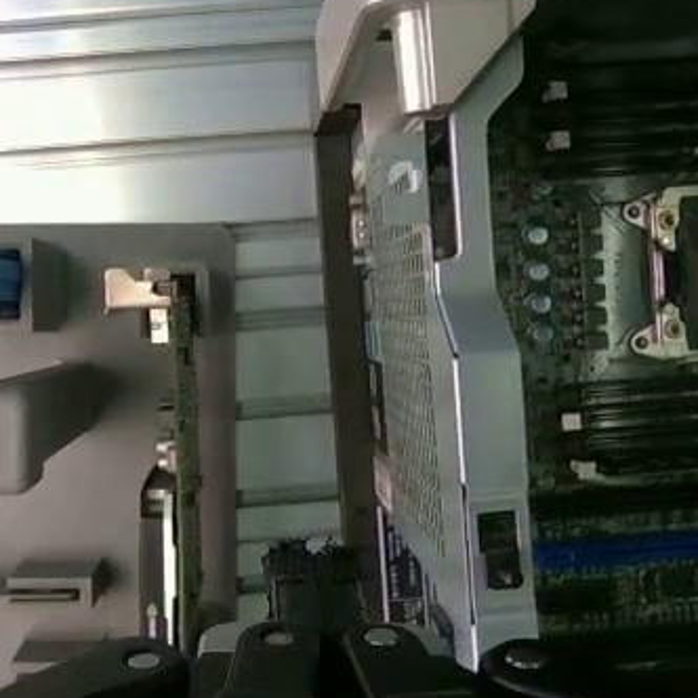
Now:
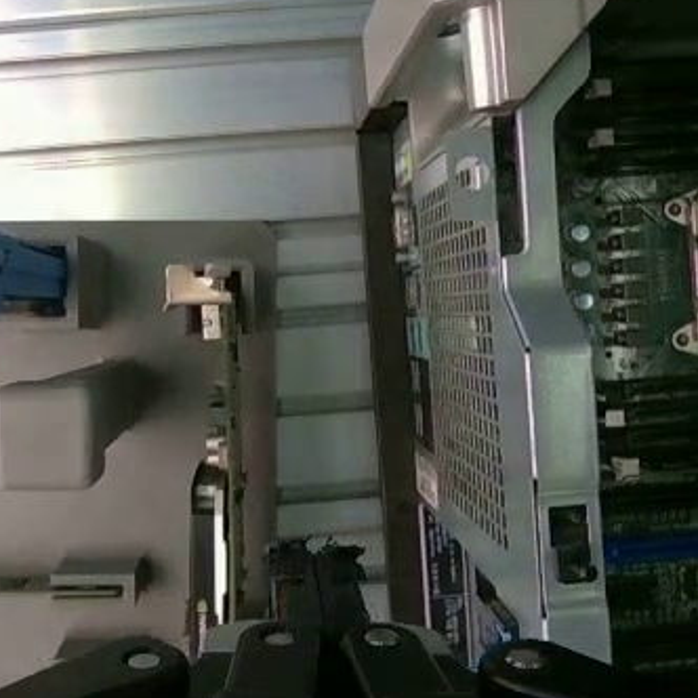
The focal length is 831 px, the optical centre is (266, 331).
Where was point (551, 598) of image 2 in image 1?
[480, 604]
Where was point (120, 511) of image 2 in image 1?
[80, 514]
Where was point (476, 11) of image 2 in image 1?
[406, 15]
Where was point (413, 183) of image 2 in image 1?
[366, 186]
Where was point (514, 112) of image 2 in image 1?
[447, 116]
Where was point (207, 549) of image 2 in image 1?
[156, 553]
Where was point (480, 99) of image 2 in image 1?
[411, 104]
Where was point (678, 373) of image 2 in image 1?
[636, 376]
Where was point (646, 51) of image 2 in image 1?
[603, 54]
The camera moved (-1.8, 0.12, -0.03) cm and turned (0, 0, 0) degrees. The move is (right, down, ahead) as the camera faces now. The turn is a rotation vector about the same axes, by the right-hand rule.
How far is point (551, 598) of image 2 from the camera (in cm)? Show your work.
Same point in image 1: (480, 604)
Lens distortion: small
Corrected for the turn = (480, 604) rotated by (0, 0, 0) degrees = (480, 604)
Disparity in x = 480 − 551 = -71 px
Pixels from centre = 480 − 266 = 214 px
Depth = (focal length × move right − pixels from centre × move ahead) ÷ disparity = (831 × (-1.8) − 214 × (-0.03)) ÷ (-71) = (-1495.8 − (-6.42)) ÷ (-71) = -1489.38 ÷ (-71) = 21.0 cm
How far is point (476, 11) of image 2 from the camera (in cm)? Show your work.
Same point in image 1: (406, 15)
Lens distortion: small
Corrected for the turn = (406, 15) rotated by (0, 0, 0) degrees = (406, 15)
Disparity in x = 406 − 476 = -70 px
Pixels from centre = 406 − 266 = 140 px
Depth = (focal length × move right − pixels from centre × move ahead) ÷ disparity = (831 × (-1.8) − 140 × (-0.03)) ÷ (-70) = (-1495.8 − (-4.2)) ÷ (-70) = -1491.6 ÷ (-70) = 21.3 cm
